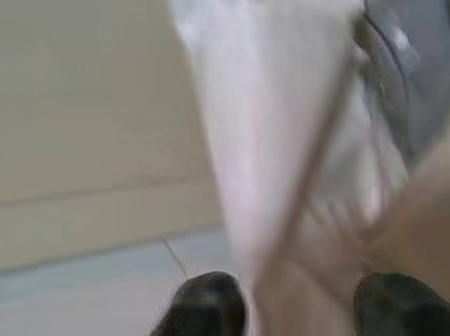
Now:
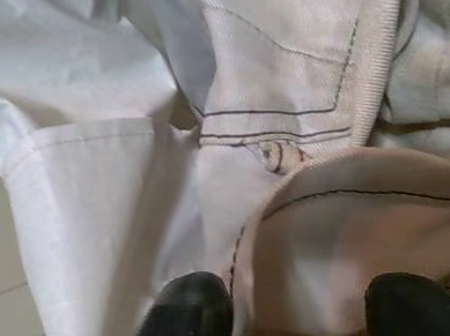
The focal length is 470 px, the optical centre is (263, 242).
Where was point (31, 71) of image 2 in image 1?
out of view
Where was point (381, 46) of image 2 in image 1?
out of view
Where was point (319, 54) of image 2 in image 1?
out of view
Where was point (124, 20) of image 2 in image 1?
out of view
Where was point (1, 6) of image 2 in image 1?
out of view
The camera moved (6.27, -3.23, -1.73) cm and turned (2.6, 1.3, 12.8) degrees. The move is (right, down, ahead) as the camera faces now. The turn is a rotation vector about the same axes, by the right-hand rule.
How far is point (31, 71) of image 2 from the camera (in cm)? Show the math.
Same point in image 1: out of view, so can't triangulate
Estimated depth ≈ 19.1 cm
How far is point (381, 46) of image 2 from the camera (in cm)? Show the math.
Same point in image 1: out of view, so can't triangulate
Estimated depth ≈ 11.4 cm
